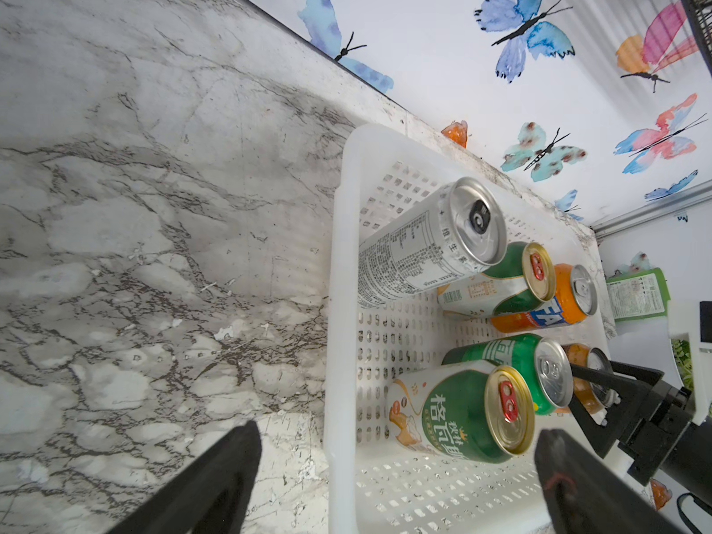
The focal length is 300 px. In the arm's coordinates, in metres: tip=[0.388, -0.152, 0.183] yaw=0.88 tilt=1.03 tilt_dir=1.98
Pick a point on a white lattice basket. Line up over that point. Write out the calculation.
White lattice basket: at (397, 492)
Where the gripper would land: (260, 423)
Error right in the picture ≈ 0.085 m
Error up in the picture ≈ -0.041 m
Picture right, in the arm's axes = (cos(yaw), sin(yaw)) = (cos(0.88), sin(0.88)) = (0.637, 0.771)
Picture up, in the arm's axes = (-sin(yaw), cos(yaw)) = (-0.771, 0.637)
Move = error right · picture right + error up · picture up = 0.085 · (0.637, 0.771) + (-0.041) · (-0.771, 0.637) = (0.086, 0.039) m
New position = tip + move = (0.388, -0.152) + (0.086, 0.039) = (0.474, -0.113) m
Length of the move = √(0.086² + 0.039²) = 0.094 m
Already lined up (within 0.02 m)? 0.094 ≥ 0.02, so no
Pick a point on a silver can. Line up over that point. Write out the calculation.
Silver can: at (442, 243)
Where the gripper would land: (260, 423)
Error right in the picture ≈ 0.050 m
Error up in the picture ≈ 0.092 m
Picture right, in the arm's axes = (cos(yaw), sin(yaw)) = (cos(0.88), sin(0.88)) = (0.637, 0.771)
Picture up, in the arm's axes = (-sin(yaw), cos(yaw)) = (-0.771, 0.637)
Move = error right · picture right + error up · picture up = 0.050 · (0.637, 0.771) + 0.092 · (-0.771, 0.637) = (-0.039, 0.097) m
New position = tip + move = (0.388, -0.152) + (-0.039, 0.097) = (0.349, -0.055) m
Length of the move = √((-0.039)² + 0.097²) = 0.105 m
Already lined up (within 0.02 m)? 0.105 ≥ 0.02, so no
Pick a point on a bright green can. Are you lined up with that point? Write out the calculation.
Bright green can: at (531, 353)
Where the gripper would land: (260, 423)
Error right in the picture ≈ 0.173 m
Error up in the picture ≈ 0.048 m
Picture right, in the arm's axes = (cos(yaw), sin(yaw)) = (cos(0.88), sin(0.88)) = (0.637, 0.771)
Picture up, in the arm's axes = (-sin(yaw), cos(yaw)) = (-0.771, 0.637)
Move = error right · picture right + error up · picture up = 0.173 · (0.637, 0.771) + 0.048 · (-0.771, 0.637) = (0.073, 0.164) m
New position = tip + move = (0.388, -0.152) + (0.073, 0.164) = (0.461, 0.012) m
Length of the move = √(0.073² + 0.164²) = 0.180 m
Lined up (within 0.02 m)? 0.180 ≥ 0.02, so no
